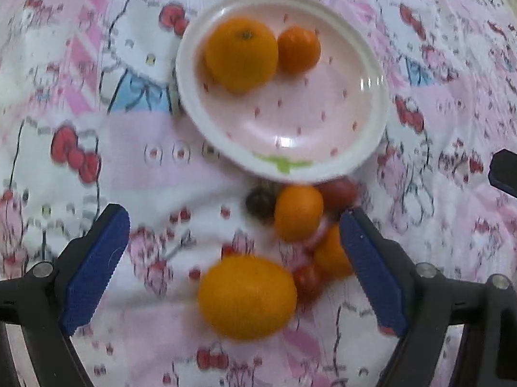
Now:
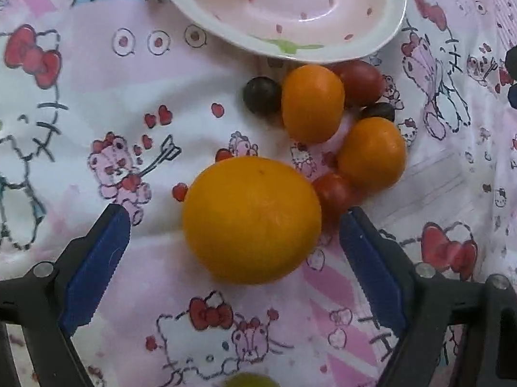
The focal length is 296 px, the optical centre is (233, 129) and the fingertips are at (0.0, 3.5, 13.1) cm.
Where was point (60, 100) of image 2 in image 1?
[101, 195]
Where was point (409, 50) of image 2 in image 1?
[384, 160]
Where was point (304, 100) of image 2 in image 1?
[292, 213]
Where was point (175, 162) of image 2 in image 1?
[191, 251]
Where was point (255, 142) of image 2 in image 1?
[252, 239]
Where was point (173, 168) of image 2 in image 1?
[190, 256]
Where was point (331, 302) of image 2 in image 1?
[302, 355]
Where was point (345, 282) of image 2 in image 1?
[313, 341]
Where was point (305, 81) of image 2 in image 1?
[294, 199]
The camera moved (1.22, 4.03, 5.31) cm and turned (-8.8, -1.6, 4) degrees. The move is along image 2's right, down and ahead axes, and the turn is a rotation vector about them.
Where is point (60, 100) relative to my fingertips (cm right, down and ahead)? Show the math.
Same point in image 1: (101, 195)
Lens distortion: too large to triangulate
Estimated depth ≈ 14.6 cm
Right of the camera ≈ -9.8 cm
Down from the camera ≈ -1.6 cm
Offset = (right, down, depth) - fingertips = (-9.8, -1.6, 14.6) - (0.0, 3.5, 13.1) = (-9.8, -5.1, 1.5) cm
Between the fingers? no
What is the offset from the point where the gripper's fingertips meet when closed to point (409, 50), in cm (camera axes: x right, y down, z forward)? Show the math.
Same point in image 1: (384, 160)
Lens distortion: too large to triangulate
Estimated depth ≈ 19.0 cm
Right of the camera ≈ 13.4 cm
Down from the camera ≈ -6.0 cm
Offset = (right, down, depth) - fingertips = (13.4, -6.0, 19.0) - (0.0, 3.5, 13.1) = (13.4, -9.5, 5.9) cm
Between the fingers? no
